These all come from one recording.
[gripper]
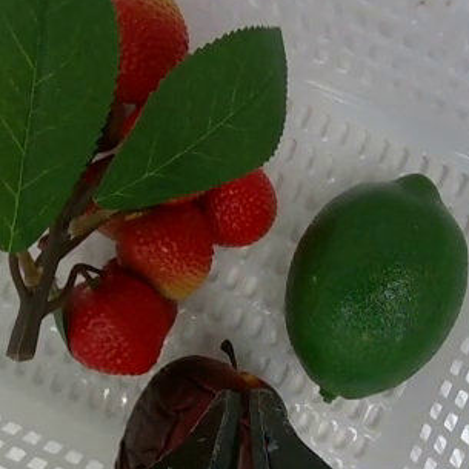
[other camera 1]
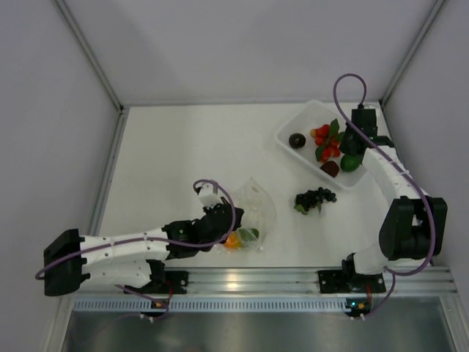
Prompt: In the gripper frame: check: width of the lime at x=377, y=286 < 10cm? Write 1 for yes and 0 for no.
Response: 1

